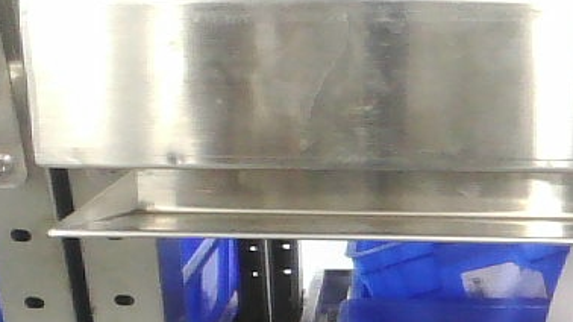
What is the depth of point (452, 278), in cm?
94.8
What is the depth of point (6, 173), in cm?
45.5
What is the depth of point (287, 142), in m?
0.30
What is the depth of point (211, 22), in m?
0.29
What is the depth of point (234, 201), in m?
0.34
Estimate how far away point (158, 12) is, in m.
0.29
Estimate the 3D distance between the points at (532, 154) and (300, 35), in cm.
10.3
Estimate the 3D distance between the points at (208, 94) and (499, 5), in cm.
11.9
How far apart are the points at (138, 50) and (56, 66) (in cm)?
3.5
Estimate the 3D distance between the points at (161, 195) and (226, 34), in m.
0.09
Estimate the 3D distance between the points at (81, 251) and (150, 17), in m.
0.24
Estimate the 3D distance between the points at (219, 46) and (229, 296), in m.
1.03
